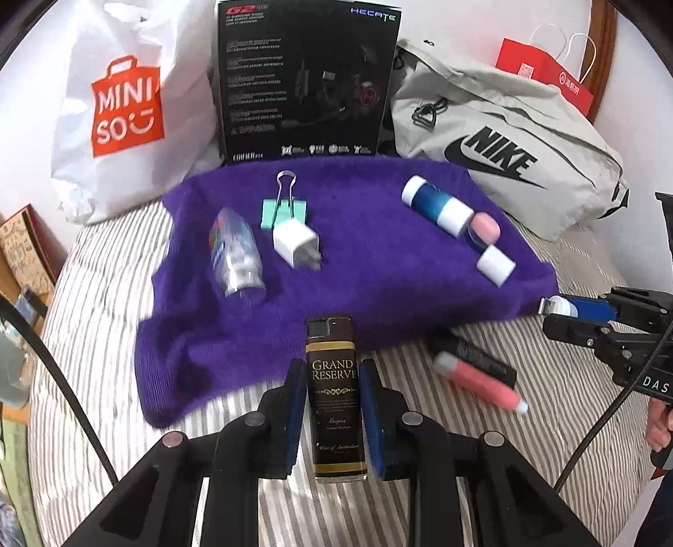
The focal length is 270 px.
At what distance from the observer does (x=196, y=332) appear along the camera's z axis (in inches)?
5.87

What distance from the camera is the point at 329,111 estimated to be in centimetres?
30.4

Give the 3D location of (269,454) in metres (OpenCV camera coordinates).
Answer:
(-0.018, 0.049, 0.061)

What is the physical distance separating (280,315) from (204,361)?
0.225ft

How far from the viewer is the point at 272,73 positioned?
24.8 cm

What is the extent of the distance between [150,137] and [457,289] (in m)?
0.333

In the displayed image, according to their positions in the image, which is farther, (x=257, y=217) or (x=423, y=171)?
(x=423, y=171)

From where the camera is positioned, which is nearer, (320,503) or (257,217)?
(320,503)

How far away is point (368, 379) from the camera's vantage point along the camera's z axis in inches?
3.91

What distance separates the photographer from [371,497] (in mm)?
121

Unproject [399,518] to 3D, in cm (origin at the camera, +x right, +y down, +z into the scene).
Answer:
(3.9, 14.6, 11.1)

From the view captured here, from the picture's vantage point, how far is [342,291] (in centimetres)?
21.2

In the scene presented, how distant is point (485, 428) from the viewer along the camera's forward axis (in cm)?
15.1

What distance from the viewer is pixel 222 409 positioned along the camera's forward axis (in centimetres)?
14.9

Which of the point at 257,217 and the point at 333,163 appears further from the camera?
the point at 333,163

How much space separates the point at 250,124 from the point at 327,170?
0.120 meters

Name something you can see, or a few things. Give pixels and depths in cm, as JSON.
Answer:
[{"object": "lighter", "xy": [334, 402], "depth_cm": 10.6}, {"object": "purple towel", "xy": [358, 273], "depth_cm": 22.5}]

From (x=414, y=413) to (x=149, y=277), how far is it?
9.57 inches
